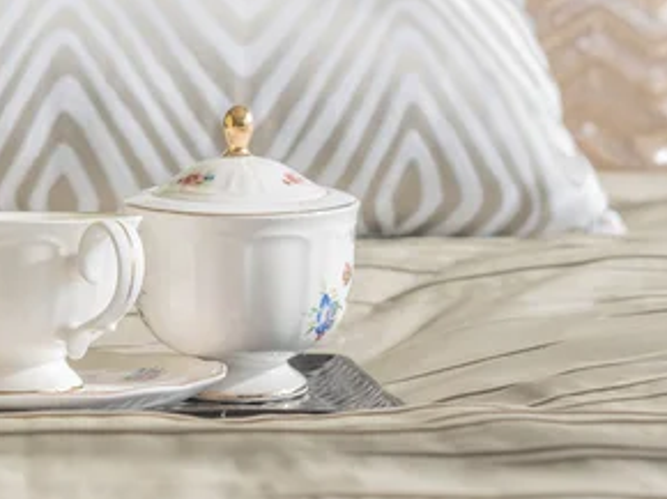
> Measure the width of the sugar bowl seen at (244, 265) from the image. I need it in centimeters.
7.7 cm
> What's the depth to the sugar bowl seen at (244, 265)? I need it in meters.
1.068 m
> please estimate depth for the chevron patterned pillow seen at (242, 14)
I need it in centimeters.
146.2 cm
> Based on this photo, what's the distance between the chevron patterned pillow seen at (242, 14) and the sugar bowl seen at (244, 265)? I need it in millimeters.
410 mm
